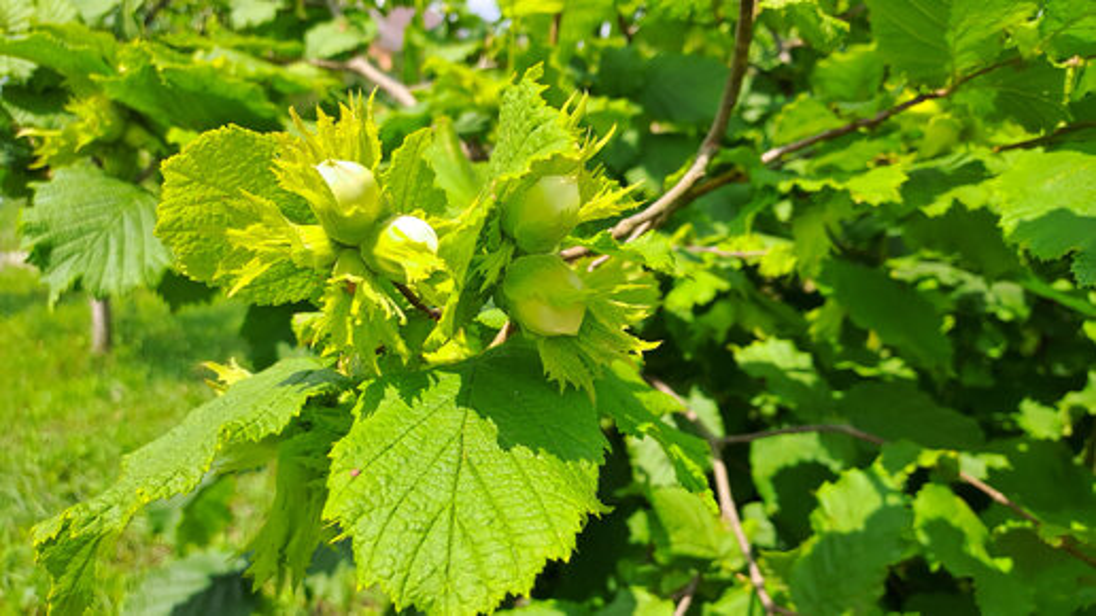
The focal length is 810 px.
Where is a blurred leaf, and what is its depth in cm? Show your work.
Pixel: (94, 234)
Edge pixels: (35, 200), (162, 270)
Size in the image = √((162 − 35)² + (270 − 200)²) = 145 px
Real size ≈ 5.1 cm
Distance = focal length × real size / size in the image = 810 × 5.1 / 145 = 28.5 cm
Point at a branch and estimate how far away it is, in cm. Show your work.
Pixel: (878, 117)
Edge pixels: (761, 160), (1018, 60)
Size in the image = √((1018 − 761)² + (160 − 60)²) = 276 px
Real size ≈ 9.9 cm
Distance = focal length × real size / size in the image = 810 × 9.9 / 276 = 29.1 cm
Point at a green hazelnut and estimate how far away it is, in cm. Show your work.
Pixel: (544, 296)
Edge pixels: (512, 264), (578, 328)
Size in the image = √((578 − 512)² + (328 − 264)²) = 92 px
Real size ≈ 1.8 cm
Distance = focal length × real size / size in the image = 810 × 1.8 / 92 = 15.8 cm
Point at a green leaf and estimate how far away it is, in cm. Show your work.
Pixel: (187, 92)
Edge pixels: (98, 79), (277, 115)
Size in the image = √((277 − 98)² + (115 − 79)²) = 183 px
Real size ≈ 6.4 cm
Distance = focal length × real size / size in the image = 810 × 6.4 / 183 = 28.3 cm
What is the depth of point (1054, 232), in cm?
21.1
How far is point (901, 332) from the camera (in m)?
0.390
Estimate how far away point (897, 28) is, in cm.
25.5
